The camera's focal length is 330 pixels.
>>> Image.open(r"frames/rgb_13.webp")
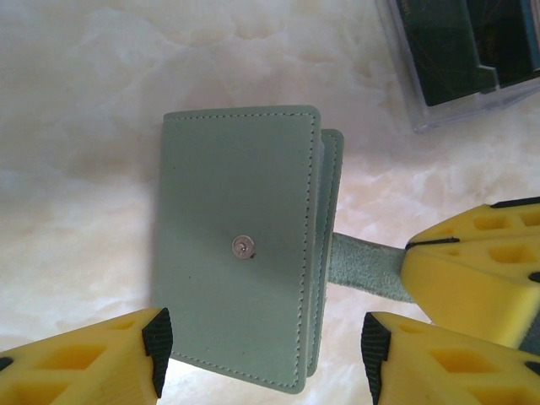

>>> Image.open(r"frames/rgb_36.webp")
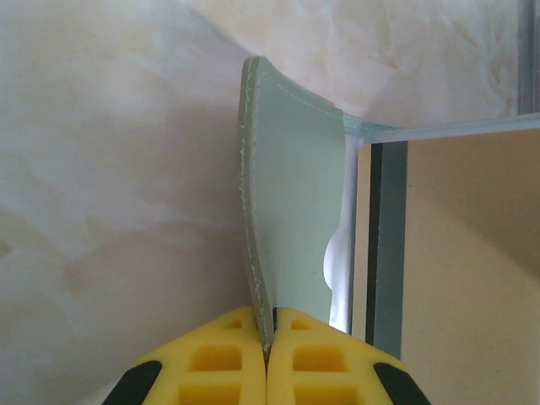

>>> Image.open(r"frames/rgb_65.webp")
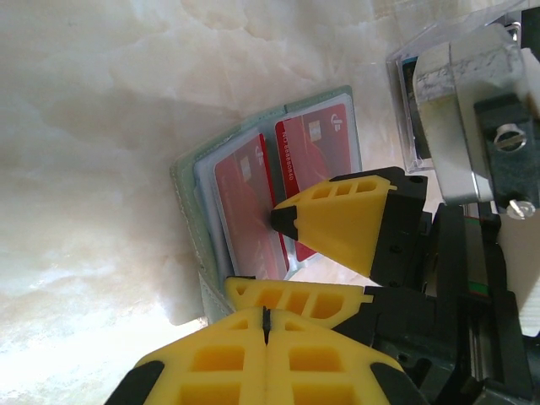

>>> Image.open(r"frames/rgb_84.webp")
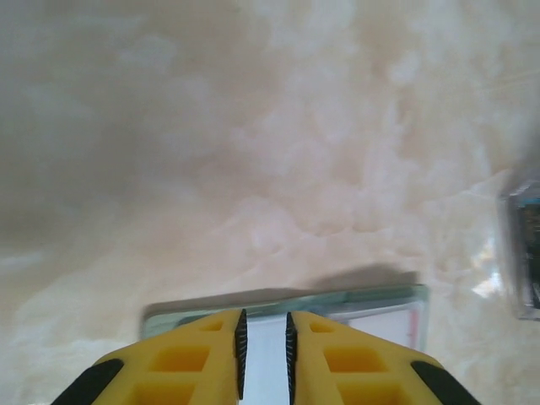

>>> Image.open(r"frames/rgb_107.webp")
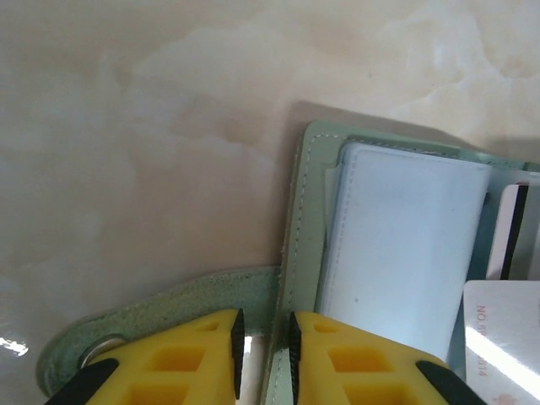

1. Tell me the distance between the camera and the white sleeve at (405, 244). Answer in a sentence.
From the viewpoint of this photo, the white sleeve at (405, 244) is 10.2 cm away.
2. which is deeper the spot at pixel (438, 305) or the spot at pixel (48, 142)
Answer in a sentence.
Given the spot at pixel (438, 305) and the spot at pixel (48, 142), the farther one from the lens is the spot at pixel (438, 305).
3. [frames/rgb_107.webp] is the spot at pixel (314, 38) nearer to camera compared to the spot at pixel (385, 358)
no
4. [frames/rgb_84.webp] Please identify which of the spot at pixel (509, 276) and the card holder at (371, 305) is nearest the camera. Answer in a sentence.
When the spot at pixel (509, 276) and the card holder at (371, 305) are compared by distance to the camera, the closer is the card holder at (371, 305).
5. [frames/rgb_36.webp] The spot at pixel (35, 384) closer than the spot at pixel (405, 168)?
yes
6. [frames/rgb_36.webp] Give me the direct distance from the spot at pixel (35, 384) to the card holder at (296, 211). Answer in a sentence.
Measured in 3D, the distance from the spot at pixel (35, 384) to the card holder at (296, 211) is 7.7 cm.
